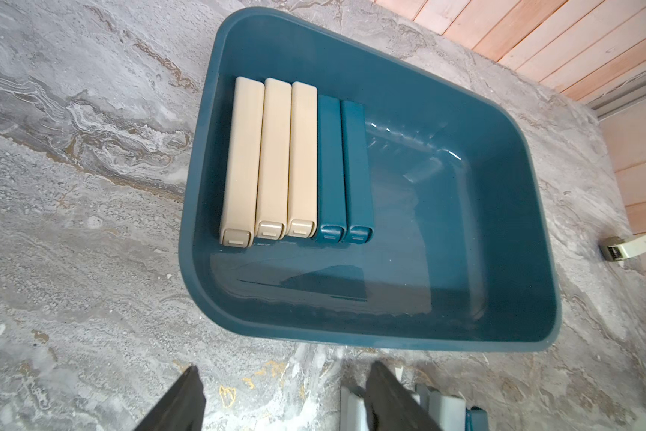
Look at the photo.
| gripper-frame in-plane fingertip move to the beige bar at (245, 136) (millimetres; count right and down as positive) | -35, -56 |
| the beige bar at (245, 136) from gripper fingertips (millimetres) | 177 |
